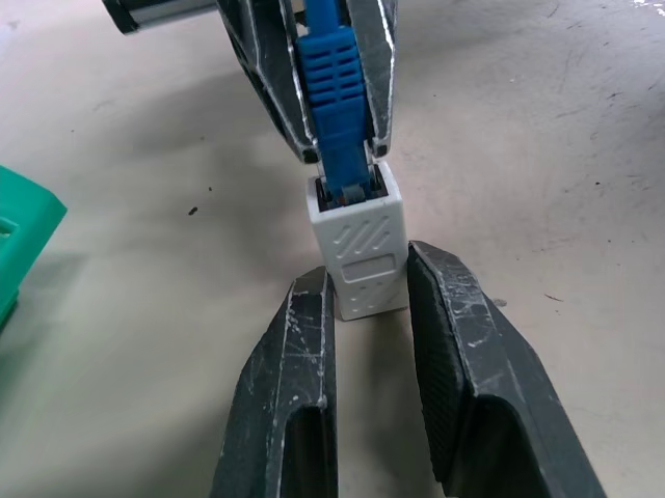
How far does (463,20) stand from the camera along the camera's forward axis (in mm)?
172

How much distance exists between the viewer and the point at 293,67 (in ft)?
0.267

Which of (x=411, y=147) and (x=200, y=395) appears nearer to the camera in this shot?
(x=200, y=395)

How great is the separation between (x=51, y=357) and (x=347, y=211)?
9.2 cm

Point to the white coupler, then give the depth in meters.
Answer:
(358, 250), 0.090 meters

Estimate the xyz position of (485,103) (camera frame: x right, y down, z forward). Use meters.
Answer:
(0.053, -0.051, 0.141)

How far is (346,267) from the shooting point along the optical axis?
0.301 ft

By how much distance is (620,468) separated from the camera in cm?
7.6

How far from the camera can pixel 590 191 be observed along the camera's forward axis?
0.114 meters

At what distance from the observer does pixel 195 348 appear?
0.105m

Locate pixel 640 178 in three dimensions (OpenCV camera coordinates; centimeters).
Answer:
(8.7, -2.0, 11.4)

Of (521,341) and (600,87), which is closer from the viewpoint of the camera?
(521,341)

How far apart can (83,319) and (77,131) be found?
0.318 ft

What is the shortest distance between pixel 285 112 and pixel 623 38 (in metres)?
0.145

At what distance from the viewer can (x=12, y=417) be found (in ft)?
0.333

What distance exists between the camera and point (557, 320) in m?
0.095

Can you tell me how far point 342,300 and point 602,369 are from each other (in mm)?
58

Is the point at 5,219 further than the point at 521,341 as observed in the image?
Yes
